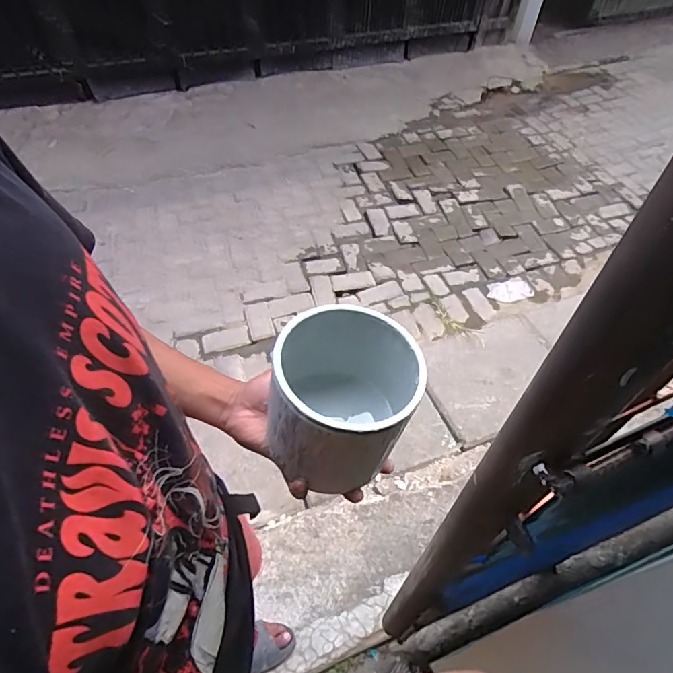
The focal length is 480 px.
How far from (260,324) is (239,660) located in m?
1.718

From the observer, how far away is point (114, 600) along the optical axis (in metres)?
0.254

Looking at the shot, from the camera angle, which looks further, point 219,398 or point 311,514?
point 311,514

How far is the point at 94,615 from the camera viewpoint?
0.237m

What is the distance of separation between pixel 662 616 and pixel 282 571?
1175 mm

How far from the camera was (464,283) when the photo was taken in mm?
2321

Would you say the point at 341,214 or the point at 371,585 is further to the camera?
the point at 341,214

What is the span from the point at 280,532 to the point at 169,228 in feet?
5.667

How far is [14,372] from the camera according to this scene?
23.1 centimetres

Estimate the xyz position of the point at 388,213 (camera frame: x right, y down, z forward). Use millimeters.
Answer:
(284, -668, 2600)

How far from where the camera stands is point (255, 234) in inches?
99.27

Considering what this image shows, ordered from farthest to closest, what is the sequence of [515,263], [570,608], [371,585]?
[515,263]
[371,585]
[570,608]

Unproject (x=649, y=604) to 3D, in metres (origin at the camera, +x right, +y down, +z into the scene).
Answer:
(0.258, 0.220, 0.394)

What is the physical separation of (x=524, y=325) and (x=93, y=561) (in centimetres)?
215.8

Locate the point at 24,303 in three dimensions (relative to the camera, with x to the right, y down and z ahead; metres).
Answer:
(-0.160, -0.017, 0.245)

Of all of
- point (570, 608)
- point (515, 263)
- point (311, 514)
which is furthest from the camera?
point (515, 263)

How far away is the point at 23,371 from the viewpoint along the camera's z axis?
23.6 centimetres

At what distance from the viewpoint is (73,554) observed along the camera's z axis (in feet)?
0.769

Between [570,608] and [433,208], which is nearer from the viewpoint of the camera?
[570,608]

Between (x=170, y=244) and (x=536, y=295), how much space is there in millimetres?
1839

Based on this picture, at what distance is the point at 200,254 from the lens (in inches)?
95.75

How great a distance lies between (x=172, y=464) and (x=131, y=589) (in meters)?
0.094

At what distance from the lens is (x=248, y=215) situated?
2.591 meters
